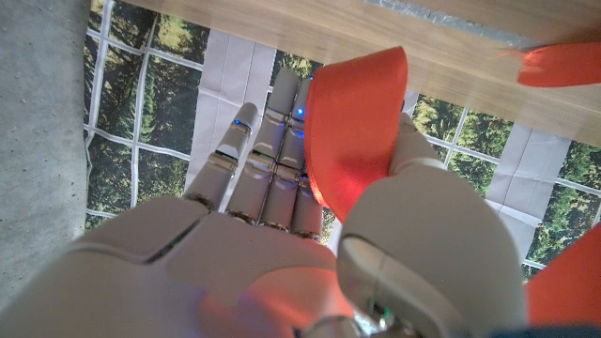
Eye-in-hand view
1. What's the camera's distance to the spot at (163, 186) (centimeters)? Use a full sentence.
From where the picture was taken, the spot at (163, 186) is about 53.6cm away.
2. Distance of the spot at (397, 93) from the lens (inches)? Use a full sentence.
Measured from the camera, the spot at (397, 93) is 3.7in away.
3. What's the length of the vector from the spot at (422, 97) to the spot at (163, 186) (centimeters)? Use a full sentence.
The distance of the spot at (422, 97) from the spot at (163, 186) is about 65.9cm.
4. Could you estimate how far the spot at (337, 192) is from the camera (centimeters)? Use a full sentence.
The spot at (337, 192) appears at a camera distance of 10.2cm.
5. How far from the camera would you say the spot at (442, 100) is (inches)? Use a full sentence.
The depth of the spot at (442, 100) is 18.6in.
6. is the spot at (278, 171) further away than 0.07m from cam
Yes
